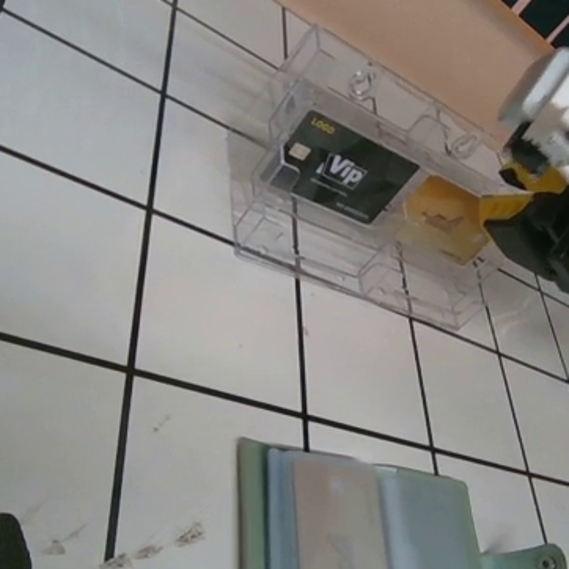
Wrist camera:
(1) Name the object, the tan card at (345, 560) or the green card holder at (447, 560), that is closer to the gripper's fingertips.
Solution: The tan card
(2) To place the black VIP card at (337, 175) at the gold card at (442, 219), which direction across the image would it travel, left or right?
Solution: Right
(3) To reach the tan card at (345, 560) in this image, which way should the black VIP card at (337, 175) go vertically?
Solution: Down
